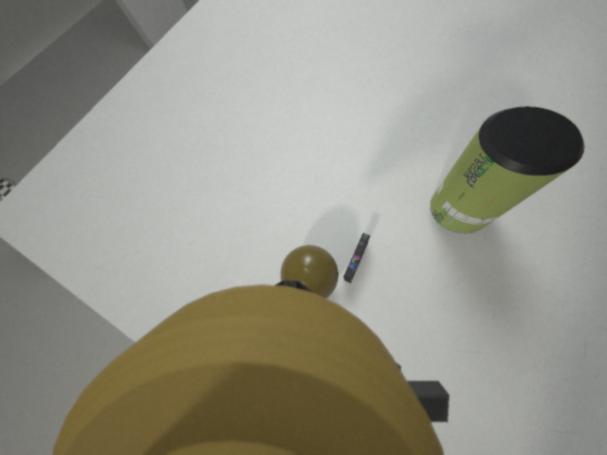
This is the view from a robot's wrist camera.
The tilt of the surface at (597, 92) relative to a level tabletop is 0 deg.
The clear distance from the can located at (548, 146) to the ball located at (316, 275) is 13.3 cm.
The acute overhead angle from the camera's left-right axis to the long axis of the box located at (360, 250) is 63 deg.
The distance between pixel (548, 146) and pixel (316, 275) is 20.1 cm.
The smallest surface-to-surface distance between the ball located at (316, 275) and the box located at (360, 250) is 0.5 cm.
